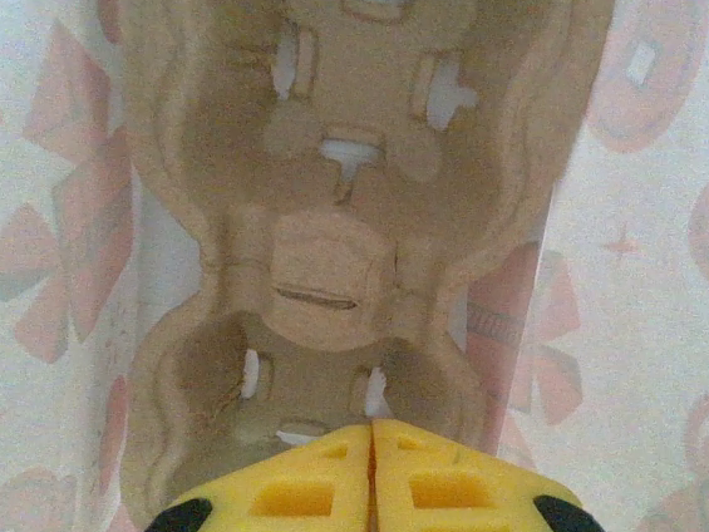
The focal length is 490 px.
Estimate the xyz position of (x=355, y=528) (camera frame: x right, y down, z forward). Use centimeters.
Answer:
(0.0, 3.1, 5.7)

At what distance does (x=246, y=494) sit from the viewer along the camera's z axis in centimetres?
6.6

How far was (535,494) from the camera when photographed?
0.06 m

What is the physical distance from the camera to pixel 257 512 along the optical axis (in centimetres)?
6.5

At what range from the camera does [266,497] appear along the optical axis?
2.72 inches

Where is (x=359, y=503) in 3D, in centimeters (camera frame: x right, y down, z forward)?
(0.1, 3.1, 6.3)

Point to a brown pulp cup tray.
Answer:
(354,196)

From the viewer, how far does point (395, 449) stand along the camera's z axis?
0.08 metres

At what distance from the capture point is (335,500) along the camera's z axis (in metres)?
0.07

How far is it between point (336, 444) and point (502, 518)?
3.0 centimetres

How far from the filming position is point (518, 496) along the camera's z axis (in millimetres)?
63

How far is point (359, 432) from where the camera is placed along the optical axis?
85 millimetres
